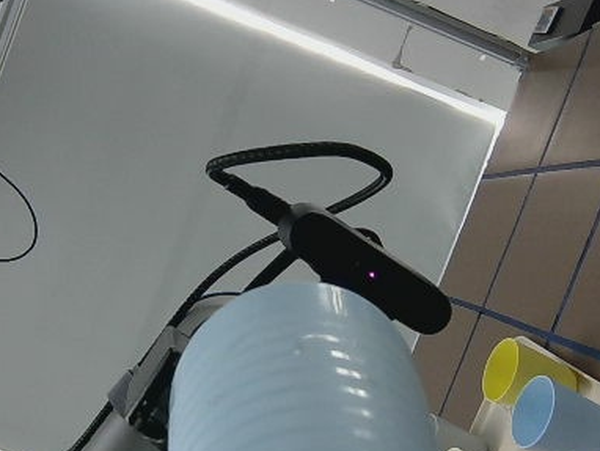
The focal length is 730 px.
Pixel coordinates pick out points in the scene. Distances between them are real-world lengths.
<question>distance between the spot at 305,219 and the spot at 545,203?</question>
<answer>0.86 m</answer>
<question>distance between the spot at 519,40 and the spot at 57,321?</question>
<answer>1.53 m</answer>
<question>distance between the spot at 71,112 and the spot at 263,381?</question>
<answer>2.15 m</answer>
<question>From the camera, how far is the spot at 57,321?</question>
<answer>2.22 m</answer>
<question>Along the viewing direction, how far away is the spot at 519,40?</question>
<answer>1.53 m</answer>
